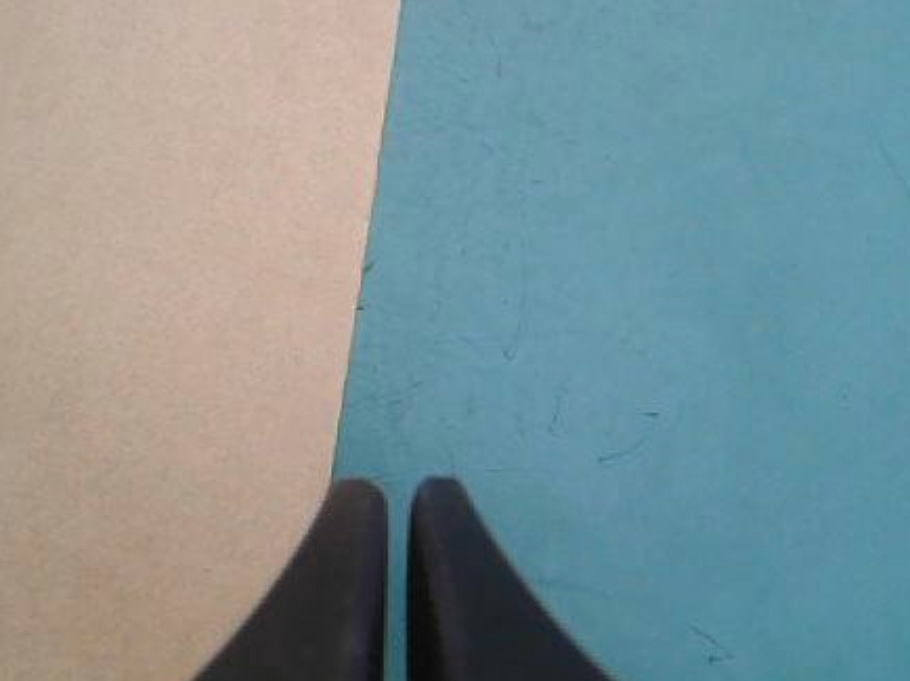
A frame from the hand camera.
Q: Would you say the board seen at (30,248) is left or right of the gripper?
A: The board seen at (30,248)? left.
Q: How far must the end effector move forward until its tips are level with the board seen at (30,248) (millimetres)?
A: Close to 157 mm.
